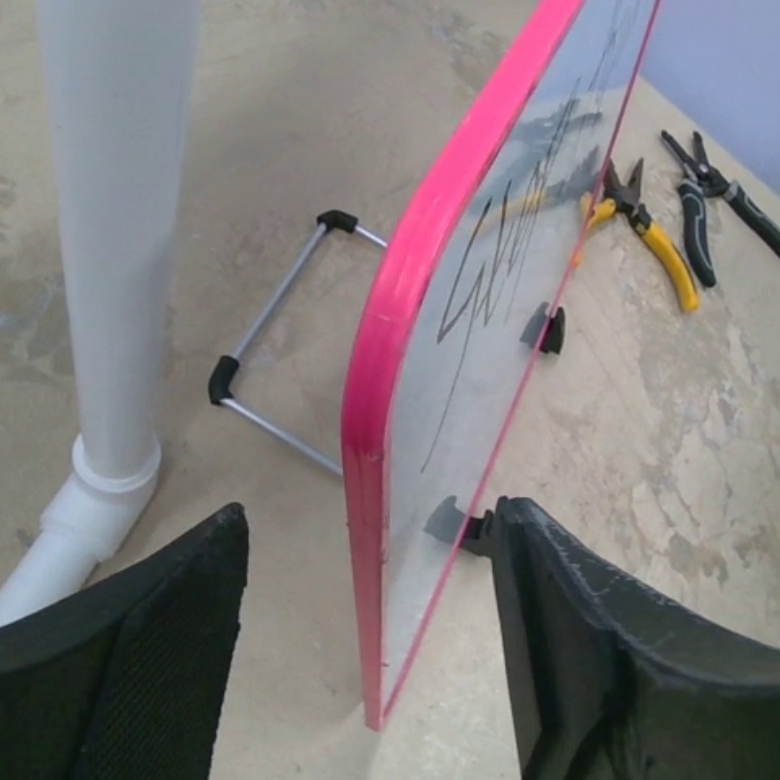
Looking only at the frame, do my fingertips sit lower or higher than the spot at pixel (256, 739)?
higher
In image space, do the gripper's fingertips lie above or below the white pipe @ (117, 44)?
below
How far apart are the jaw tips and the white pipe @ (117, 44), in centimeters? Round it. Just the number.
10
